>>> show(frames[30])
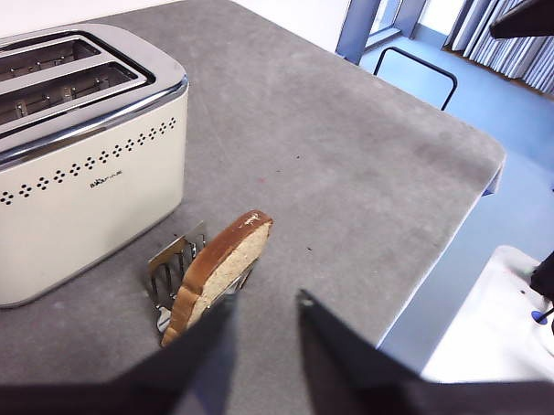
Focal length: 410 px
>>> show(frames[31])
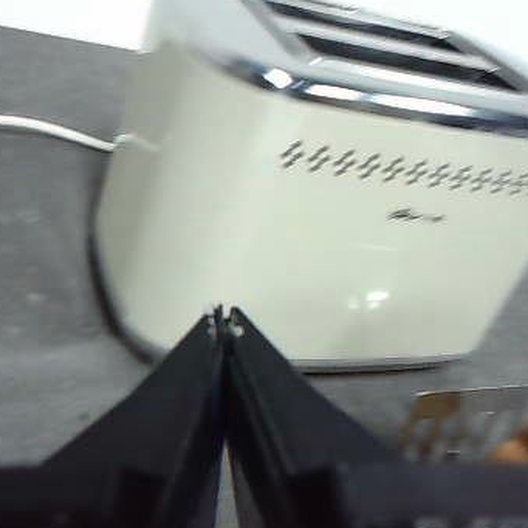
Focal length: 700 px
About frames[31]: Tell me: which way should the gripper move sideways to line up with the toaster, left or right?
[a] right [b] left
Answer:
a
